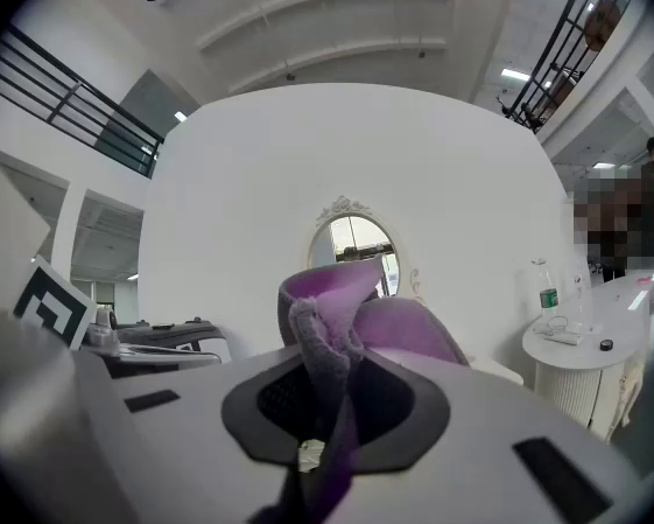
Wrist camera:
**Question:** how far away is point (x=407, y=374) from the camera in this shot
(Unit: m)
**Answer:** Estimated at 0.067 m.

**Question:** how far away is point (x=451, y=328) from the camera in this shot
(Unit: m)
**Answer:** Estimated at 0.695 m.

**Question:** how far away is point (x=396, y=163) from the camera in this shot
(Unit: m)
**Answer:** Estimated at 0.862 m.

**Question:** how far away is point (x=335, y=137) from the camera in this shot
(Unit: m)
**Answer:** Estimated at 0.983 m.

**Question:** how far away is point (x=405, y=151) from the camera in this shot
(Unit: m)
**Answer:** Estimated at 0.863 m.

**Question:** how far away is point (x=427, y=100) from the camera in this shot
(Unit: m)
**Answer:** Estimated at 0.889 m.

